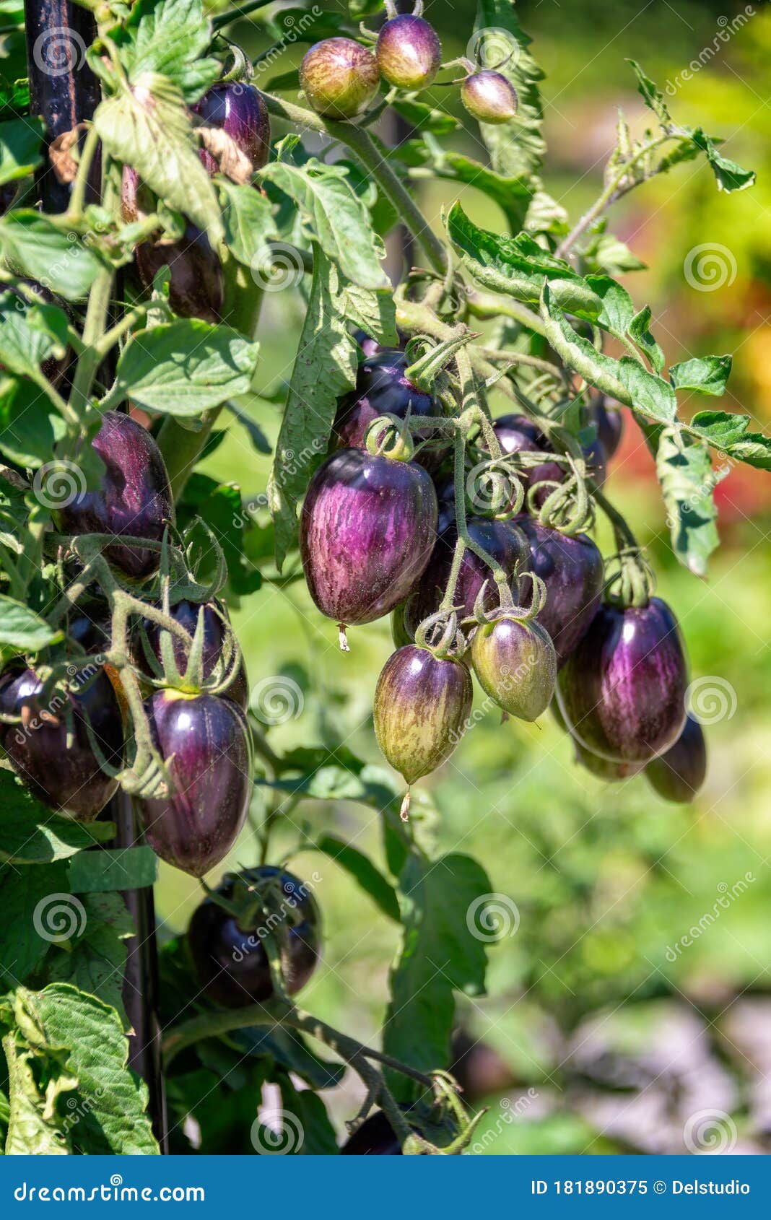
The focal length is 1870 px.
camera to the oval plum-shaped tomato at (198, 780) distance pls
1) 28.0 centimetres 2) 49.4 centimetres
2
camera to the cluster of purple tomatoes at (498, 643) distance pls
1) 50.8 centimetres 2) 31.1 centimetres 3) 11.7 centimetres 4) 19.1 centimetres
1
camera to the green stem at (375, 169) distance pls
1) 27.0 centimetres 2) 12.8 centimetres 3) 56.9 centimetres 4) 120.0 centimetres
3
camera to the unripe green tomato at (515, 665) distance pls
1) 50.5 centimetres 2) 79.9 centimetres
1
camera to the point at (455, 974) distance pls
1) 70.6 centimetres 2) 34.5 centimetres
1
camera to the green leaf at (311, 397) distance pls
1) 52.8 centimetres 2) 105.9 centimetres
1
